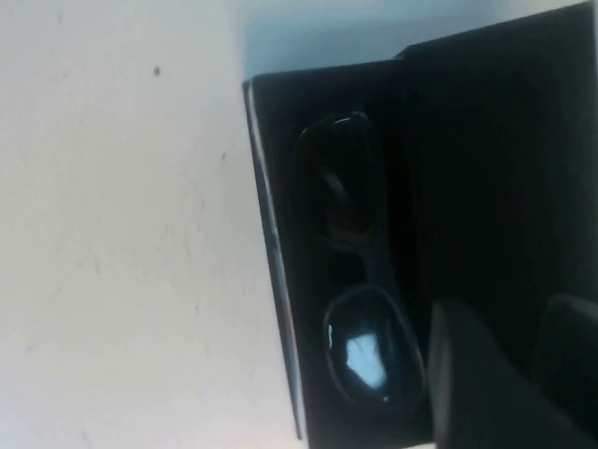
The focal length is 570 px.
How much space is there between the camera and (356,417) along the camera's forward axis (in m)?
0.263

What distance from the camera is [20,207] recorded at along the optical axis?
256 mm

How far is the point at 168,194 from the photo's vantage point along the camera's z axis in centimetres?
26.4

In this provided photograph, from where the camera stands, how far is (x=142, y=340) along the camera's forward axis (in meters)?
0.263

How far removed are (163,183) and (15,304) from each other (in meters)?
0.085

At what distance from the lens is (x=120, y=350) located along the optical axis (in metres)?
0.262

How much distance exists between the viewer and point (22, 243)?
256 millimetres

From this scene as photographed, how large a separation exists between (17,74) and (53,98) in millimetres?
18

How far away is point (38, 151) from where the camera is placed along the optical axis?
0.257 m

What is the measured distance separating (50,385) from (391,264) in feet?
0.542

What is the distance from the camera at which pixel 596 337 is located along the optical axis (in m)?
0.103

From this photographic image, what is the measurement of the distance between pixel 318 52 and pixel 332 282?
111mm

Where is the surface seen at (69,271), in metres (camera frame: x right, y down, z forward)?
(-0.103, 0.016, 0.258)

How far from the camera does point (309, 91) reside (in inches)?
9.96

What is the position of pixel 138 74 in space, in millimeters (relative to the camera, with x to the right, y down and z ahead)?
(-73, -75, 264)

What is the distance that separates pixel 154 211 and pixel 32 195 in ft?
0.176

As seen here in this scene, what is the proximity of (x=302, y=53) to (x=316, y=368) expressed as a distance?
0.488 feet

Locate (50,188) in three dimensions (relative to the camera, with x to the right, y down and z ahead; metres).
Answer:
(-0.111, -0.022, 0.258)
